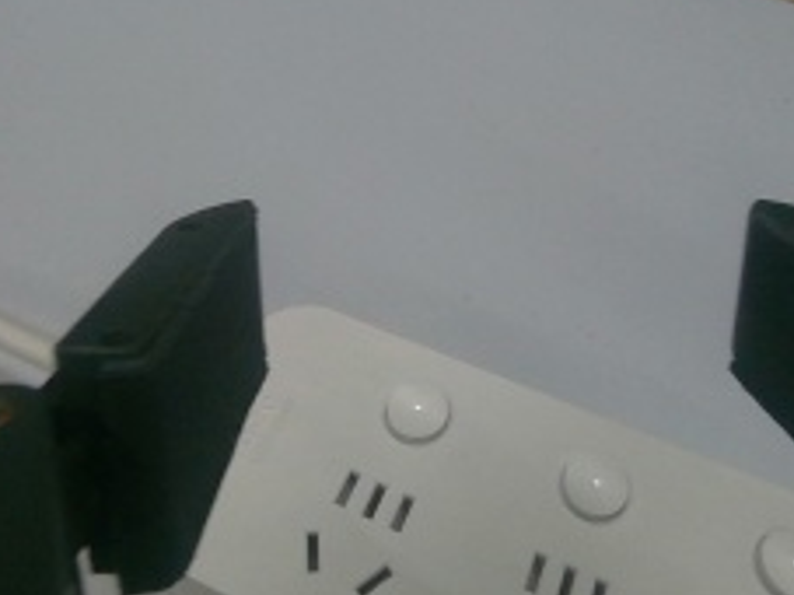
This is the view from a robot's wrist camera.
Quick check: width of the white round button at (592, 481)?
roughly 0.014 meters

